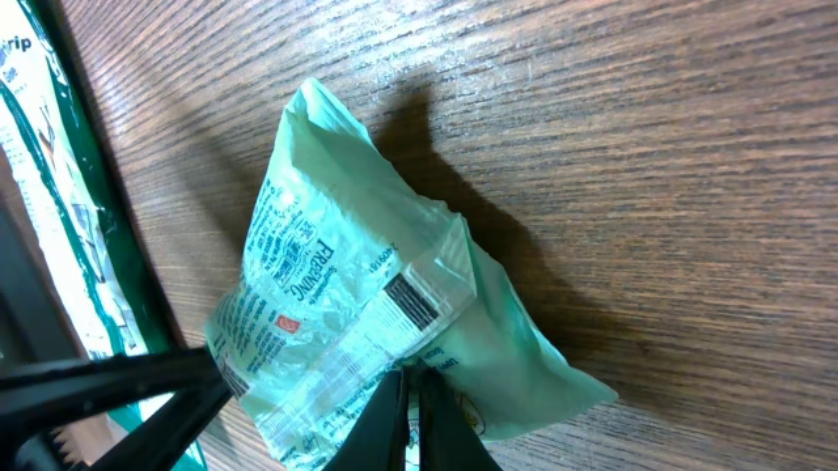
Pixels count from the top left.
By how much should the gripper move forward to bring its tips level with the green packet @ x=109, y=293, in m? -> Approximately 0.105 m
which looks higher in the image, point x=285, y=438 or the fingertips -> The fingertips
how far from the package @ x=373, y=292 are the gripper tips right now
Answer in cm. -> Approximately 2.6 cm
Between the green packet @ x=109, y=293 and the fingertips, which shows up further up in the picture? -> The green packet @ x=109, y=293
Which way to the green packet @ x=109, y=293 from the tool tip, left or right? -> Left
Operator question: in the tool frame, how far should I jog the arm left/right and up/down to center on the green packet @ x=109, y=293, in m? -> Left by 0.152 m and down by 0.042 m
